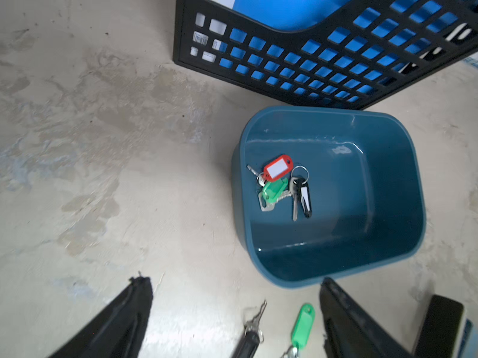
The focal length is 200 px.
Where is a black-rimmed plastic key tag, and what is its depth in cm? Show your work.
Location: (303, 193)
Edge pixels: (300, 177), (307, 217)
Span in the image = sqrt((307 - 300)**2 + (217 - 177)**2) = 41 px
Physical span ~ 5.0 cm
Depth = focal length * physical span / span in the image = 200 * 5.0 / 41 = 24.4 cm
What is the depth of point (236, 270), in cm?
23.2
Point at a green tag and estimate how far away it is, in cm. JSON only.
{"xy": [301, 331], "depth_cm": 24.4}
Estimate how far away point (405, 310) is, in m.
0.307
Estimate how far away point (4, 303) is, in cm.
16.8
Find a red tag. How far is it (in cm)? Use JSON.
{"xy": [279, 167], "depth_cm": 25.7}
